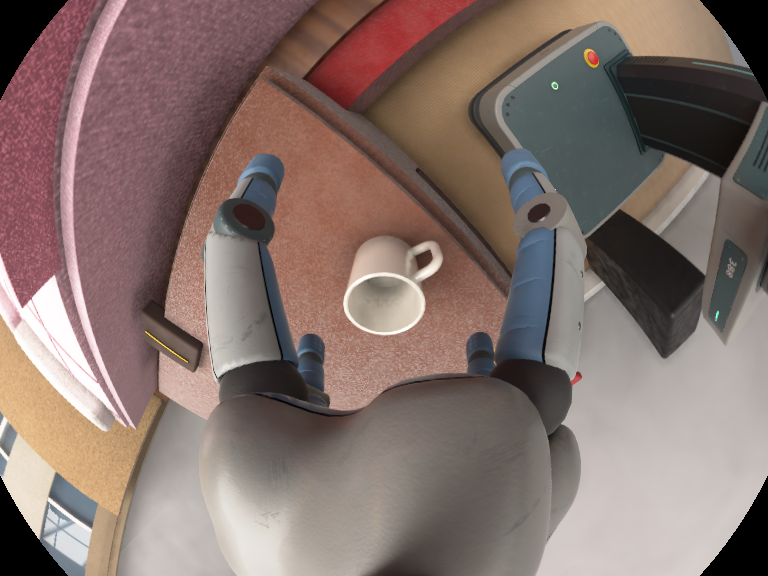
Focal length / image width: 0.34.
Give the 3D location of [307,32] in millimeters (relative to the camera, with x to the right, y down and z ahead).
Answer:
(-132, -440, 272)

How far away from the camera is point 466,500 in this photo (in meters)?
0.02

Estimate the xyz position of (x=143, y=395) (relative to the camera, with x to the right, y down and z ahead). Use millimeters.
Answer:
(-1230, 550, 822)

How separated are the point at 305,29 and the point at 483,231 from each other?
773 millimetres

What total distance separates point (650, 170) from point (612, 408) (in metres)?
0.76

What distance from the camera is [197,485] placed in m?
1.27

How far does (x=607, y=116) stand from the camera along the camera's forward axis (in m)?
0.35

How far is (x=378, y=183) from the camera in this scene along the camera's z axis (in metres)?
0.29

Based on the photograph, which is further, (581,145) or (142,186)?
(581,145)

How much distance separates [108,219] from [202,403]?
770 millimetres

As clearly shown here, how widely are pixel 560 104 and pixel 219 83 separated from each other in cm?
64.8

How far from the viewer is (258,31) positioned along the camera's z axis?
0.696 ft

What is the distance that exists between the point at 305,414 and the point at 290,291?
14.65 inches

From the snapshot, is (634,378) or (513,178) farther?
(634,378)

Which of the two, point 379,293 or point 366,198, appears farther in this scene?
point 379,293

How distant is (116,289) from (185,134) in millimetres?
334

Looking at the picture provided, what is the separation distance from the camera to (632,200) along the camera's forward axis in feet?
2.22

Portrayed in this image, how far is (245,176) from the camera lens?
0.323 ft

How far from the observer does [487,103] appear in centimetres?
42.1

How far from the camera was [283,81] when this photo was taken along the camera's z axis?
22.6 cm

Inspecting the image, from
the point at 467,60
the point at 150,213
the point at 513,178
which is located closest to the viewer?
the point at 513,178

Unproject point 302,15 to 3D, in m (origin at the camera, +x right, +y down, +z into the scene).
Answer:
(-0.140, -0.469, 0.247)

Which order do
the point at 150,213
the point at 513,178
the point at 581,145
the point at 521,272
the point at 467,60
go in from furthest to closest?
the point at 467,60 > the point at 581,145 > the point at 150,213 > the point at 513,178 > the point at 521,272
